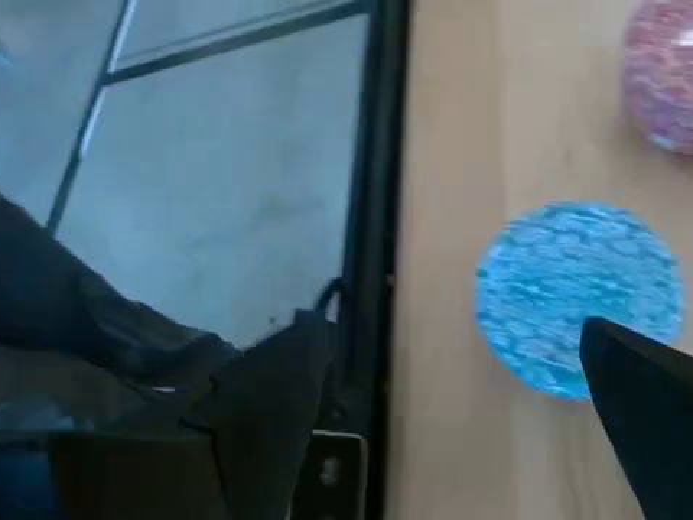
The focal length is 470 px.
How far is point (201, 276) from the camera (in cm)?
134.3
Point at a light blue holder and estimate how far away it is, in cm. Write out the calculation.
Position in the image: (579, 296)
Endpoints: (493, 348), (657, 236)
Apparent size = sqrt((657 - 493)**2 + (348 - 236)**2) = 199 px
Real size ~ 6.0 cm
Distance = focal length * real size / apparent size = 470 * 6.0 / 199 = 14.2 cm
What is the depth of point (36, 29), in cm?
228.2
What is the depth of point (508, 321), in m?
0.148
